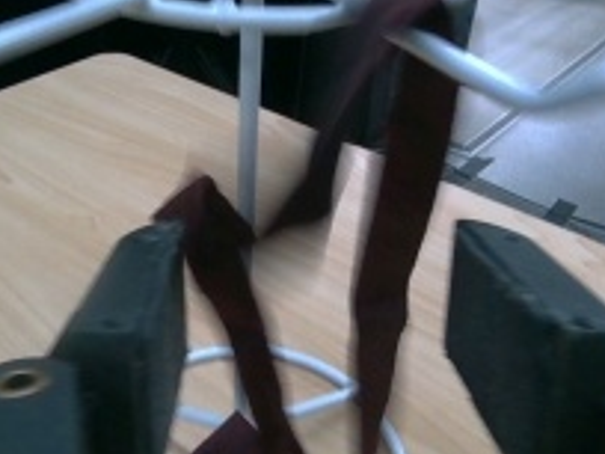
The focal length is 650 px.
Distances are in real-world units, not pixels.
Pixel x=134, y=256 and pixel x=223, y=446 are 15.3 cm apart.
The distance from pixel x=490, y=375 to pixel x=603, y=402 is 1.7 cm.
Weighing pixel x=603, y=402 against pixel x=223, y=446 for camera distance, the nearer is pixel x=603, y=402.
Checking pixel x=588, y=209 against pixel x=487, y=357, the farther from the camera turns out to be pixel x=588, y=209.
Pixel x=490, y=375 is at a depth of 9.0 cm.
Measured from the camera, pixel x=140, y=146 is 46.6 cm away.
